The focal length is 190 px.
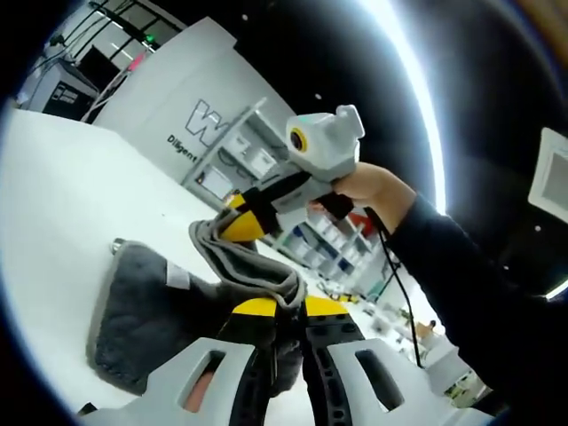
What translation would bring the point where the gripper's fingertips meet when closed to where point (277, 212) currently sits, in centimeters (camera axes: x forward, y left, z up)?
(11.0, 0.9, 5.1)

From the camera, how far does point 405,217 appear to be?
0.254 metres

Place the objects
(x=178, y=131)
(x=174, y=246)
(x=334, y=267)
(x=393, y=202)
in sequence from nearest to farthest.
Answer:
(x=393, y=202)
(x=174, y=246)
(x=178, y=131)
(x=334, y=267)

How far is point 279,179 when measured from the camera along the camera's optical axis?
0.244 meters

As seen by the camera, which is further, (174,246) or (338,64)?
(338,64)

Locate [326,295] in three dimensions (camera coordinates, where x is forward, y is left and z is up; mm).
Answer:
(1024, -234, -492)

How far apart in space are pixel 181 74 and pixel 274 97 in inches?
63.10

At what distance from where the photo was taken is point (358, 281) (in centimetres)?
546.6

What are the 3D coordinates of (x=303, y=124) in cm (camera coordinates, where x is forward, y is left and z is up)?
(19.1, -1.9, 9.7)

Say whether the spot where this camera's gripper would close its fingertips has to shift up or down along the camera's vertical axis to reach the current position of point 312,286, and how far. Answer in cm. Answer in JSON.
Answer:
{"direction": "down", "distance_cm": 38.9}

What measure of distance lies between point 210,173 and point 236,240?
7.682ft

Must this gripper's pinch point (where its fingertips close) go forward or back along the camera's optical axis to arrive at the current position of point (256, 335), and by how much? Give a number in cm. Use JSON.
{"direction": "back", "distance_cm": 5.4}

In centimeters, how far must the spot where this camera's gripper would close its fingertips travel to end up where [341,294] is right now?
114.3

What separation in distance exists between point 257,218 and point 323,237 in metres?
3.273

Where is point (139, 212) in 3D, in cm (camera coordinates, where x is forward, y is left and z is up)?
(30.2, 30.4, 0.1)

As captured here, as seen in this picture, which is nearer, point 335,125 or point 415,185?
point 335,125

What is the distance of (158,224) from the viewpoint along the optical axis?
0.336 metres

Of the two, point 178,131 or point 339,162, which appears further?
point 178,131

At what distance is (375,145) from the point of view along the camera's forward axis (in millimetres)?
2751

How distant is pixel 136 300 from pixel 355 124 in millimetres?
297

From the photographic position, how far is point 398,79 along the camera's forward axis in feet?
4.650

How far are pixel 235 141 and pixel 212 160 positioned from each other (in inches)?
23.11

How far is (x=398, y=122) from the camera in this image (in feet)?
6.608

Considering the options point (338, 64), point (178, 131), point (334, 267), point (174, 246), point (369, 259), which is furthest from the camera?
point (369, 259)

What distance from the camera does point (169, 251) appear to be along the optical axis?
0.287m

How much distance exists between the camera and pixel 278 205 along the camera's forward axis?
23.5cm

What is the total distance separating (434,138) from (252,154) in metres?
2.212
